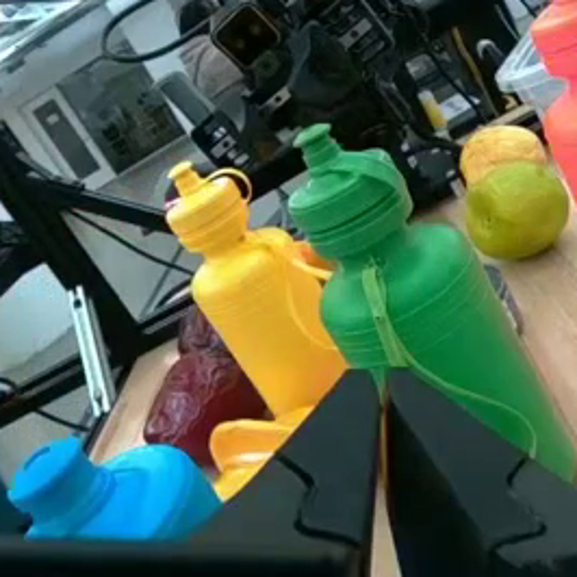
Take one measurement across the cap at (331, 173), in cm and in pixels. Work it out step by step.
Actual size ≈ 5.5 cm
Edges: (303, 130), (377, 242)
Size in the image = √((377 - 303)² + (242 - 130)²) = 134 px
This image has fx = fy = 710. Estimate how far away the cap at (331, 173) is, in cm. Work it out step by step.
Depth = focal length × actual size / size in the image = 710 × 5.5 / 134 = 29.1 cm
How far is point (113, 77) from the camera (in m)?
4.84
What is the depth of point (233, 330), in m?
0.43
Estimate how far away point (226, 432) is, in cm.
39.1
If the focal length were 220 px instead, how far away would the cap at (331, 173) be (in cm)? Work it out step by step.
Depth = focal length × actual size / size in the image = 220 × 5.5 / 134 = 9.0 cm
